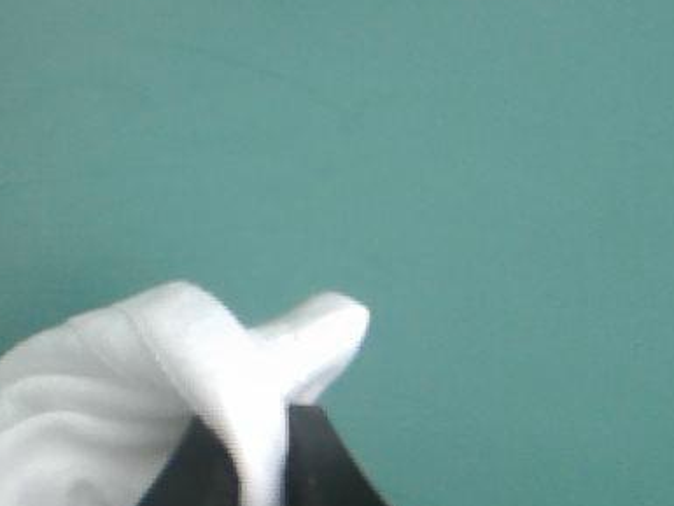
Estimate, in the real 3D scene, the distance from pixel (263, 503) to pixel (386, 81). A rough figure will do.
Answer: 16 cm
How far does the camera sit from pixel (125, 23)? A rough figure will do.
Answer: 22 cm
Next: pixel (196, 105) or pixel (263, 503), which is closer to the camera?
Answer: pixel (263, 503)
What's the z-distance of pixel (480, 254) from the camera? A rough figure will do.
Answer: 24 cm
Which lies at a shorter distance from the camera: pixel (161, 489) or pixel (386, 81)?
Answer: pixel (161, 489)
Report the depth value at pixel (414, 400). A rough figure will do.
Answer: 23 cm
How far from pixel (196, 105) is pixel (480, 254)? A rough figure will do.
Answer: 9 cm
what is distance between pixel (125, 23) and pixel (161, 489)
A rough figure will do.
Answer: 16 cm
